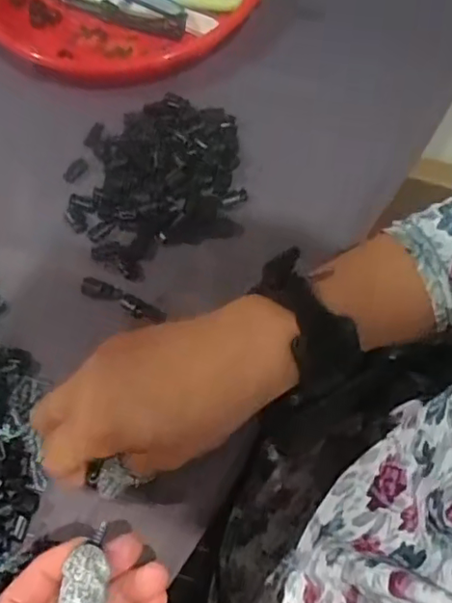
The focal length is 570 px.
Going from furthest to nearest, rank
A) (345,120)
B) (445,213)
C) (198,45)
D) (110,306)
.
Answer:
1. (345,120)
2. (198,45)
3. (110,306)
4. (445,213)

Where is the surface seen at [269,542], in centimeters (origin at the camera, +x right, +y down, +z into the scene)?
(3.0, 16.6, 39.4)

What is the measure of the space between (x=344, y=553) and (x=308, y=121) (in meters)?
0.42

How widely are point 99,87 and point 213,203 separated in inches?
6.65

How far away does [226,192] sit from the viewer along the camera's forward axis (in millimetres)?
427

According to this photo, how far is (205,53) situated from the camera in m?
0.50

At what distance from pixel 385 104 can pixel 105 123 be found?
0.941ft

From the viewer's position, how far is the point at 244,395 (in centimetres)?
27.8

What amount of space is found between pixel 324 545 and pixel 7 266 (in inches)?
11.14

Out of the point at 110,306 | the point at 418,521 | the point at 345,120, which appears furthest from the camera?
the point at 345,120

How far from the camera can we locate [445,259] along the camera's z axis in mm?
300

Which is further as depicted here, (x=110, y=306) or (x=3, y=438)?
(x=110, y=306)

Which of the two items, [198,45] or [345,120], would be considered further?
[345,120]

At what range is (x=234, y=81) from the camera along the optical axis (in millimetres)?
514

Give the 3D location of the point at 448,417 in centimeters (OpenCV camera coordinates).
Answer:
(10.4, 5.4, 27.0)

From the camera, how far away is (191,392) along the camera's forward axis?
10.75 inches

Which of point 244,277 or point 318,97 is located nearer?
point 244,277

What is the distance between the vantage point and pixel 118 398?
0.27m

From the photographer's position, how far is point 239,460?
391 millimetres

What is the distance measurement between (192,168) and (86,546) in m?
0.27

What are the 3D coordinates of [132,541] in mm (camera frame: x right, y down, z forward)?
(-47, 120, 285)

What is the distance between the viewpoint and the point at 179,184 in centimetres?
42.3

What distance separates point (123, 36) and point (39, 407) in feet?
1.21
